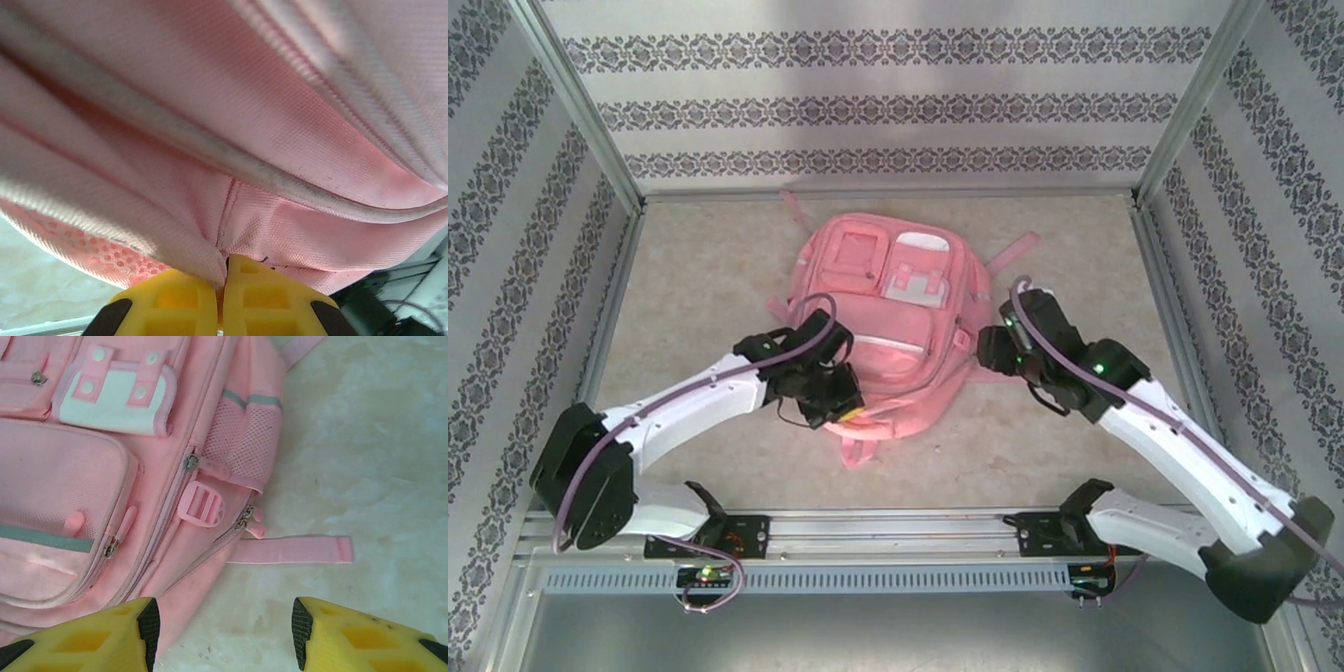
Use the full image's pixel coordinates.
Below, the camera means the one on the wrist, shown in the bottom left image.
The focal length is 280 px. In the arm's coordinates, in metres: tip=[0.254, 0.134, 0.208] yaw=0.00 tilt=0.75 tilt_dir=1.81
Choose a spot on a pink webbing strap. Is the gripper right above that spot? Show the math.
Pink webbing strap: pixel (290, 549)
Going straight down, the gripper lands at: (266, 593)
Offset right in the picture ≈ 0.028 m
Offset up in the picture ≈ 0.043 m
Picture right, in the arm's axes = (cos(yaw), sin(yaw)) = (cos(0.00), sin(0.00)) = (1.000, 0.000)
Picture up, in the arm's axes = (-sin(yaw), cos(yaw)) = (0.000, 1.000)
Move = offset right × picture right + offset up × picture up = 0.028 × (1.000, 0.000) + 0.043 × (0.000, 1.000) = (0.028, 0.043) m
Goal = tip + move = (0.254, 0.134) + (0.028, 0.043) = (0.282, 0.177) m
Length of the move = √(0.028² + 0.043²) = 0.051 m
Lined up (within 0.02 m)? 0.051 ≥ 0.02, so no
